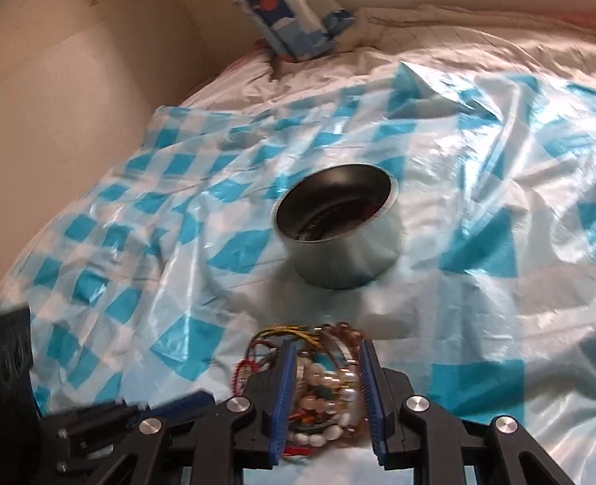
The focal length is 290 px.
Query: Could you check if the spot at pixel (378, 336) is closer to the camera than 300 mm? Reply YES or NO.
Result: YES.
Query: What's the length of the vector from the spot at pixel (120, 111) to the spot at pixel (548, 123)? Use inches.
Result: ~43.1 in.
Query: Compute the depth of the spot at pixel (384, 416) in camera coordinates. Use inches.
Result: ~2.6 in.
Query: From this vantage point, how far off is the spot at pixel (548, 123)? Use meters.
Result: ~0.221 m.
